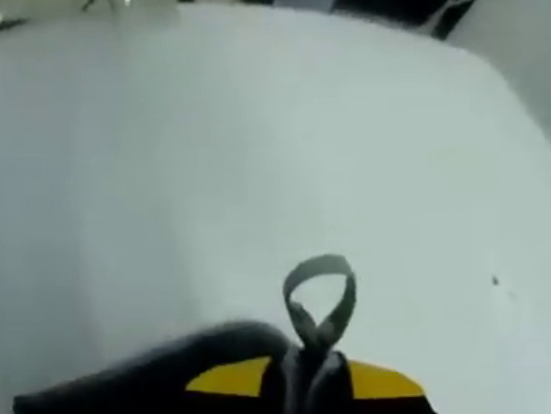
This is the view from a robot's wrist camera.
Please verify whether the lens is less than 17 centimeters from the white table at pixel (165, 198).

No.

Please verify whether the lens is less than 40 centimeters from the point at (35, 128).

Yes.

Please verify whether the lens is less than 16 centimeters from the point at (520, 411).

No.

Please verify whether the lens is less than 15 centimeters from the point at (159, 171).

No.

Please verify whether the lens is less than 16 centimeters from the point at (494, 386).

No.

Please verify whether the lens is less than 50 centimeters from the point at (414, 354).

Yes.

